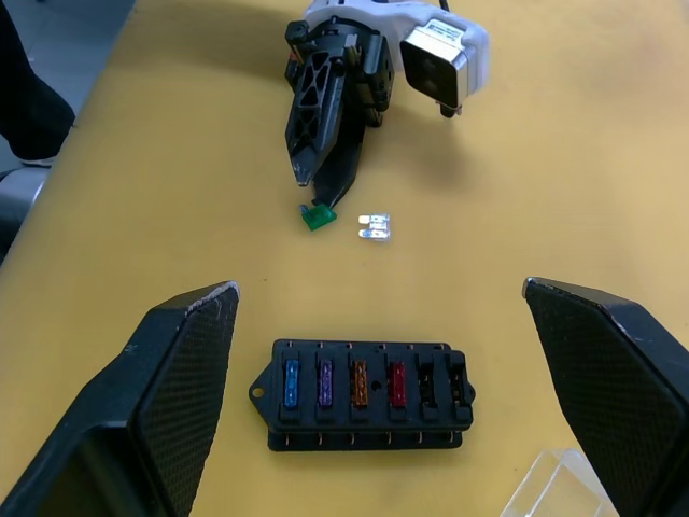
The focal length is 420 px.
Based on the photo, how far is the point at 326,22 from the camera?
0.256 metres

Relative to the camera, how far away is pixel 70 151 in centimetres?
26.0

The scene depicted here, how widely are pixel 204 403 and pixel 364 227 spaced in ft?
0.604

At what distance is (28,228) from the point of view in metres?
0.235

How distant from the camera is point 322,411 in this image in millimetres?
182

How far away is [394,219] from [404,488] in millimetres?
146

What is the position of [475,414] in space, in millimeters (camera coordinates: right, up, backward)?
(67, -80, -215)

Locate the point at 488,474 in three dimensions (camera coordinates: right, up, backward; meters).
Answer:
(0.070, -0.106, -0.203)

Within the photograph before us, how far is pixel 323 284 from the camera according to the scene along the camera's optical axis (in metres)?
0.235

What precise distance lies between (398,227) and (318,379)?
0.355 ft

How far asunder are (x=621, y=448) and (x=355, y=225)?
7.68 inches

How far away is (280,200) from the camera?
253 millimetres

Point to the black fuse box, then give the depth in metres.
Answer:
(366,393), 0.186 metres

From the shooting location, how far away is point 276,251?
9.40 inches

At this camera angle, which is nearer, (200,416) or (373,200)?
(200,416)

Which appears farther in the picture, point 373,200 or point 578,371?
point 373,200

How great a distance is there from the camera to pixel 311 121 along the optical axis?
9.20 inches
